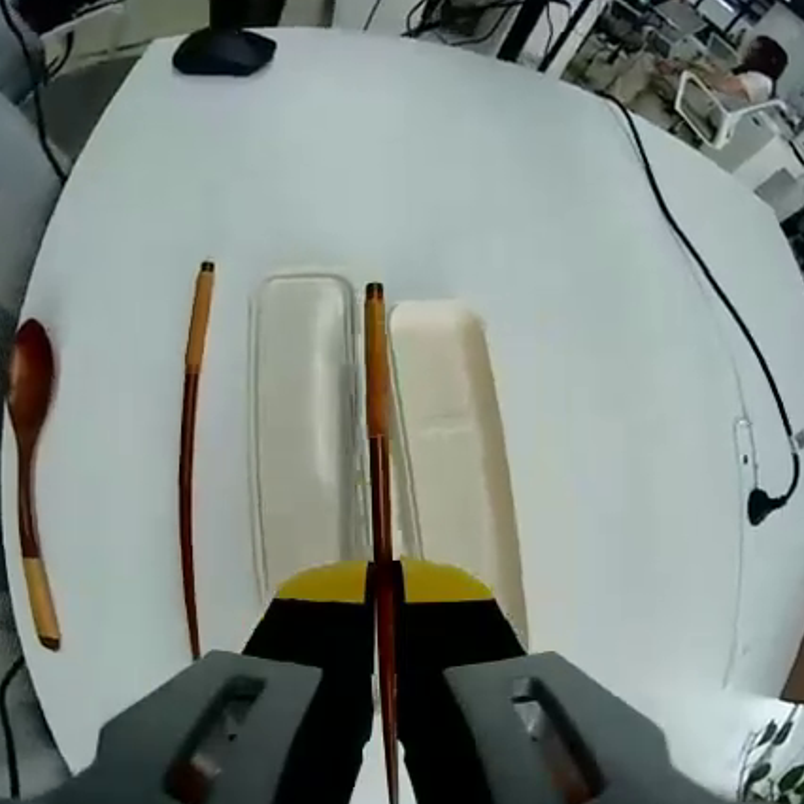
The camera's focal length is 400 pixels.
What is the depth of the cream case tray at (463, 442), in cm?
20.0
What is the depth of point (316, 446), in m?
0.194
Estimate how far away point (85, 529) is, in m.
0.158
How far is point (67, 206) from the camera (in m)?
0.201
